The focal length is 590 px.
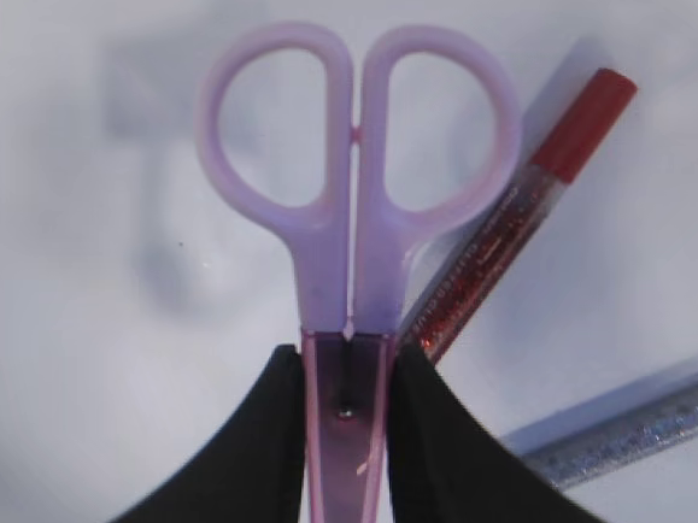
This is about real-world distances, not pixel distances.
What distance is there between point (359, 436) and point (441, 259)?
78 millimetres

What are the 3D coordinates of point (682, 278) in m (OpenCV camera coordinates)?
(0.109, 0.006, 0.195)

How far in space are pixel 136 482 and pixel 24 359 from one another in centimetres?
5.8

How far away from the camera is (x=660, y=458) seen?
0.22 meters

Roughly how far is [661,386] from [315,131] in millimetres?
148

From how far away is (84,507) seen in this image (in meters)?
0.22

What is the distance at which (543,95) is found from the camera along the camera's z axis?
0.17 m

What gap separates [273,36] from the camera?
16.3cm

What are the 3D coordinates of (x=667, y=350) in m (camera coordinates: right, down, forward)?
(0.108, 0.030, 0.204)

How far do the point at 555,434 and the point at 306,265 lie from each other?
5.69 inches

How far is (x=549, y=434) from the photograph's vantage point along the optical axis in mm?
213

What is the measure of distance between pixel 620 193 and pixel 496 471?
0.14 metres

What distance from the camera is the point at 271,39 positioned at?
16.3 cm

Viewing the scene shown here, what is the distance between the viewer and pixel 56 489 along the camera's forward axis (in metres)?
0.21

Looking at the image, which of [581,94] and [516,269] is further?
[516,269]

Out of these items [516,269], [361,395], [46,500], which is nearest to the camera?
[361,395]

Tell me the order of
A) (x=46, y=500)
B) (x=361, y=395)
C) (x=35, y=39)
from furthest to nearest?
(x=46, y=500), (x=35, y=39), (x=361, y=395)

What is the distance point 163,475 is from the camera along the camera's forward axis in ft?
0.70

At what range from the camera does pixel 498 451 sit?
8.2 cm

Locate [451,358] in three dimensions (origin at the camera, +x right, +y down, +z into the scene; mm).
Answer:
(35, 33, 202)

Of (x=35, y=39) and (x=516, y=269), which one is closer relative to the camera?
(x=35, y=39)

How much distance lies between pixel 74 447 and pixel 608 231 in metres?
0.19
